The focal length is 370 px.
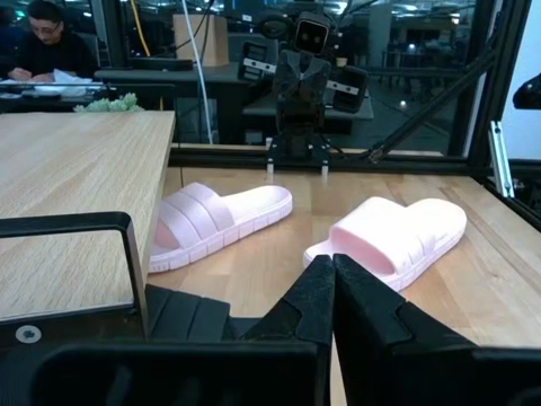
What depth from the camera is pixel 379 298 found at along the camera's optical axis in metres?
0.072

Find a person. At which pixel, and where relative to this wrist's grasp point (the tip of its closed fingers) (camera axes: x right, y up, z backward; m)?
[47,33], offset (-1.453, 1.119, -2.366)

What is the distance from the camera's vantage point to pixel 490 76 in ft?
2.082

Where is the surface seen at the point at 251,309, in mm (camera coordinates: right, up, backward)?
(-17, -101, -349)

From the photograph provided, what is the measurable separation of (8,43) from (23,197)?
2957 mm

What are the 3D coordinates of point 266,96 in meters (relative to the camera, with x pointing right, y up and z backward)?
(-0.009, 0.319, -1.102)

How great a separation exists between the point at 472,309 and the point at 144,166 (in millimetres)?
327

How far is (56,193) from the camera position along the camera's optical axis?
0.230 m

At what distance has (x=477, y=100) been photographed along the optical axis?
68.5 cm

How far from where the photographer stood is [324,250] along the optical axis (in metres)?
0.397

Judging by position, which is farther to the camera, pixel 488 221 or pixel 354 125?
pixel 354 125

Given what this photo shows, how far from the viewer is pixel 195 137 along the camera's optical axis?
3.634 ft

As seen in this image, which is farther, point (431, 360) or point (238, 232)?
point (238, 232)

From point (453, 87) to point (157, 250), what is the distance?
22.59 inches

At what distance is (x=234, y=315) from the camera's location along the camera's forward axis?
343 mm

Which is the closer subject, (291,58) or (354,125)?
(291,58)

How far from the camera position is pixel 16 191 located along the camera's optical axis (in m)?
0.233

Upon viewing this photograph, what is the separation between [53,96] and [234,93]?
147.6 centimetres
